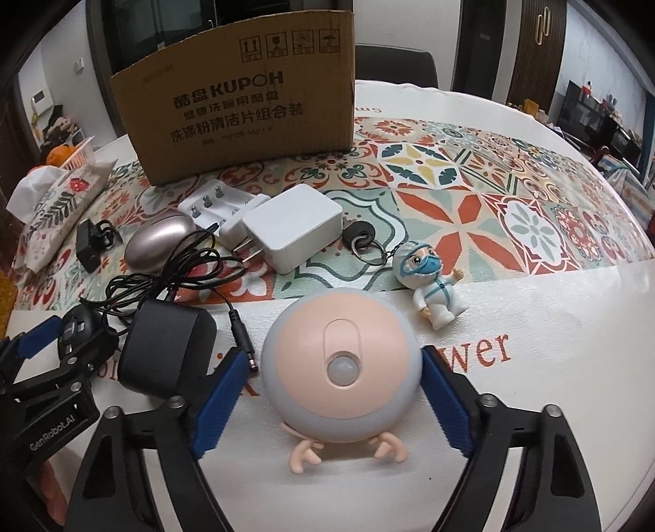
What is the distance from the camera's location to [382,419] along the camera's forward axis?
0.09m

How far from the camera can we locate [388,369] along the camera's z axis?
0.09 metres

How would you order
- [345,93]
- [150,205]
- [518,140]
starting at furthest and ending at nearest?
[518,140] > [150,205] > [345,93]

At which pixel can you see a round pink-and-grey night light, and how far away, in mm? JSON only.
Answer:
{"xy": [342, 360], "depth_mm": 90}

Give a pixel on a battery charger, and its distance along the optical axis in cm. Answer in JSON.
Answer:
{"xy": [213, 203], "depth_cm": 18.7}

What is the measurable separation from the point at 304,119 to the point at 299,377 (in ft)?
0.70

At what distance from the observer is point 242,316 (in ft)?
0.45

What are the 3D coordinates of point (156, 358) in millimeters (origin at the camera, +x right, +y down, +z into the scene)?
(-82, 36, 94)

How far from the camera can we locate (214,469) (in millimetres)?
89

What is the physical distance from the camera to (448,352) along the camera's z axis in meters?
0.12

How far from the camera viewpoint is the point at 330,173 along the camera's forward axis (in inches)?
8.36

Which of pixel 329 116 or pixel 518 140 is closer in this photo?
pixel 329 116

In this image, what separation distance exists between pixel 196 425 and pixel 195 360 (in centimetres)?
4.9

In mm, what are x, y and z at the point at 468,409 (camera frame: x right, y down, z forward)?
(45, 41, 66)

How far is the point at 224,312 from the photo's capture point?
5.45 inches

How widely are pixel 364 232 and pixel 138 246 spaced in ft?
0.52

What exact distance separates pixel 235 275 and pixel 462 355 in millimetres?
140

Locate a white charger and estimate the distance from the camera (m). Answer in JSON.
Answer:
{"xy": [295, 227], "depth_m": 0.143}

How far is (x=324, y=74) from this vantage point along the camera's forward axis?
15.9cm

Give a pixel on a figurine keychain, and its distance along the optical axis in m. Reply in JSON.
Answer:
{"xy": [434, 282], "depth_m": 0.124}

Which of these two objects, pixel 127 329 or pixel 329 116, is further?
pixel 329 116
